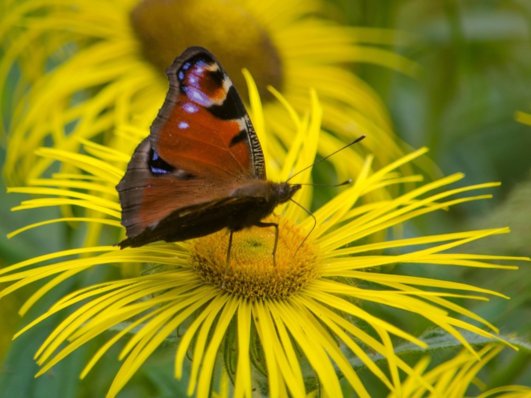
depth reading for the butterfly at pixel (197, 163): 0.210 m
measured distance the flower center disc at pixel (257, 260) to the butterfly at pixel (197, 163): 0.023 m
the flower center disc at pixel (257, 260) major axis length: 0.025 m
